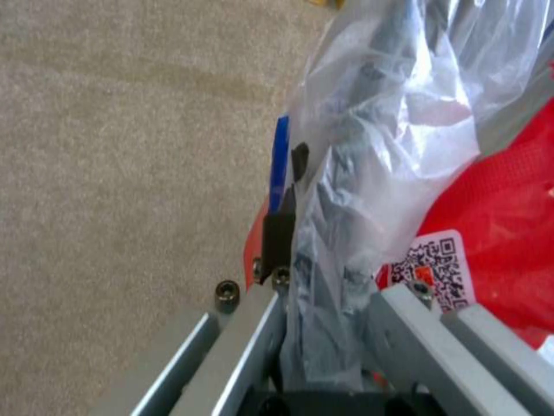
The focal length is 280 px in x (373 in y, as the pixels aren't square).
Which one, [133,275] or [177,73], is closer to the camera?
[133,275]

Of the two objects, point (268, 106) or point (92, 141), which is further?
point (268, 106)

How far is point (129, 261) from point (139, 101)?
0.195 m

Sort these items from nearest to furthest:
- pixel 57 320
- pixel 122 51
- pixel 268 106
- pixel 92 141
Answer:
pixel 57 320 < pixel 92 141 < pixel 122 51 < pixel 268 106

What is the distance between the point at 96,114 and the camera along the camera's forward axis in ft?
1.336

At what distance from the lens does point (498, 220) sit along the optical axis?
0.124 metres

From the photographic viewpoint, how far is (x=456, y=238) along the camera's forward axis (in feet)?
0.434

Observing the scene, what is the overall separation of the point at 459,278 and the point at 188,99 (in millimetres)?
455

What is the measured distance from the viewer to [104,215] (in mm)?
373

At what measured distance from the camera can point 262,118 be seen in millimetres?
540

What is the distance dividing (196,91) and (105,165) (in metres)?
0.179

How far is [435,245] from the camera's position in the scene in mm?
138

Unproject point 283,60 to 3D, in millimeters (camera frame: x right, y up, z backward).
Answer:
(15, 240, -615)

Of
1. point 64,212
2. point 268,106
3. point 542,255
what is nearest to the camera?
point 542,255

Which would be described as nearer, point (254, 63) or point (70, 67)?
point (70, 67)

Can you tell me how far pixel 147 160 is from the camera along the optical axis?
42.0 centimetres

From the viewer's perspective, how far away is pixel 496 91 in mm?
137

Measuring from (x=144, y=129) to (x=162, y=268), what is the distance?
16.7cm

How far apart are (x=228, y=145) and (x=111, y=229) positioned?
20.7cm

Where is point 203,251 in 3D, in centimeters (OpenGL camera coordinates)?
(-10.6, -4.8, -41.4)

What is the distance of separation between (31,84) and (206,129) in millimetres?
237

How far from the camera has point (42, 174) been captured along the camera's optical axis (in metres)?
0.357

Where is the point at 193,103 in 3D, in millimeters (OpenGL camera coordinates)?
(-143, 135, -485)
